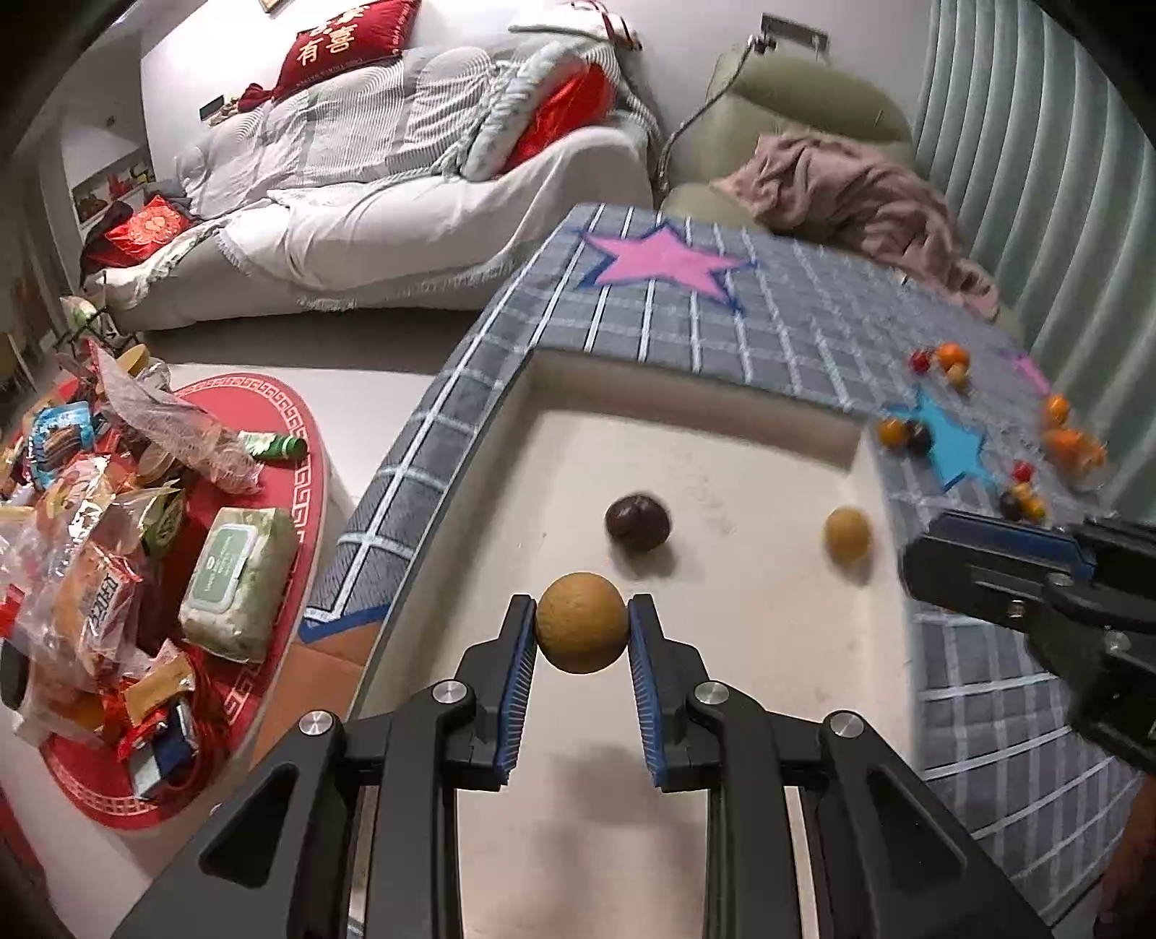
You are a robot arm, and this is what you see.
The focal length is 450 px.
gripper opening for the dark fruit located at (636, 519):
2.7 centimetres
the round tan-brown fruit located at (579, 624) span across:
2.3 centimetres
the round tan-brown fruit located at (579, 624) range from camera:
10.6 centimetres
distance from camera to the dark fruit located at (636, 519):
18.8 centimetres
